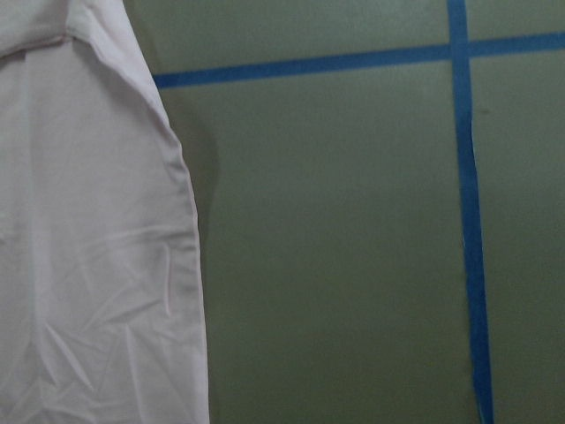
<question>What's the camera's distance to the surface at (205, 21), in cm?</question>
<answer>Roughly 26.3 centimetres.</answer>
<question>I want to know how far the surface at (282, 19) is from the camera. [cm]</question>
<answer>Looks like 25.4 centimetres.</answer>
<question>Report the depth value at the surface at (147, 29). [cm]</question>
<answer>Close to 26.9 centimetres.</answer>
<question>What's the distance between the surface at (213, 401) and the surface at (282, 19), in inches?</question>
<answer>About 9.3 inches.</answer>
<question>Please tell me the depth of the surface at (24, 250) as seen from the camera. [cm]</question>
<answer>Somewhere near 26.4 centimetres.</answer>
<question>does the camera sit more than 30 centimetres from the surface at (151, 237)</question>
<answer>no</answer>
